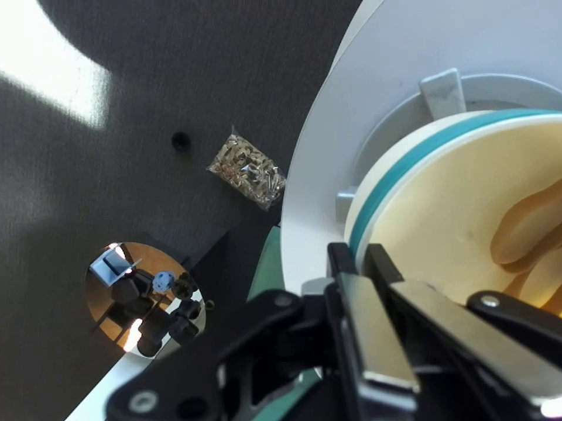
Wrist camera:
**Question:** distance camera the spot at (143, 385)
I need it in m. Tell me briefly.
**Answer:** 0.09 m.

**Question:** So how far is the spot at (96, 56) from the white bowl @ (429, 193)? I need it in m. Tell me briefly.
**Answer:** Roughly 1.68 m in a straight line.

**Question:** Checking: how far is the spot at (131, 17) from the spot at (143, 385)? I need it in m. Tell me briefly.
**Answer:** Estimated: 1.64 m.

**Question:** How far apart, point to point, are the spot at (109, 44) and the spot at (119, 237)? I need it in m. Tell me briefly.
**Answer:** About 0.77 m.

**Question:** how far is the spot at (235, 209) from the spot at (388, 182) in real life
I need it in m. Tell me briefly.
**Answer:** Close to 1.50 m.

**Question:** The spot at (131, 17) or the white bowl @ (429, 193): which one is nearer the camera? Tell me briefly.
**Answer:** The white bowl @ (429, 193), by the look of it.

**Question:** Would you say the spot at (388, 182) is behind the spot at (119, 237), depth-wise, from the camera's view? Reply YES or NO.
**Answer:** NO

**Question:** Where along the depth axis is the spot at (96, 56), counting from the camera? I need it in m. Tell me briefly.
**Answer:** Somewhere near 1.58 m.

